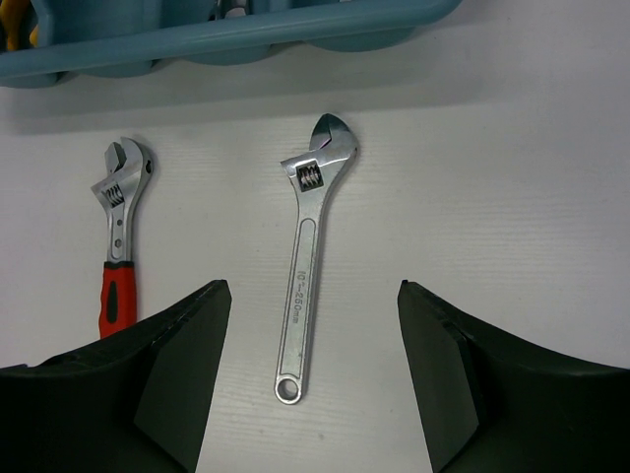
(1) Which direction, left or right, is a sideways-moving arm going if it passes over the red-handled adjustable wrench at <128, 162> before the silver wrench at <316, 171>?
Solution: Right.
(2) Pushing the silver wrench at <316, 171> away from the red-handled adjustable wrench at <128, 162>: left or right, camera view?
Solution: Right.
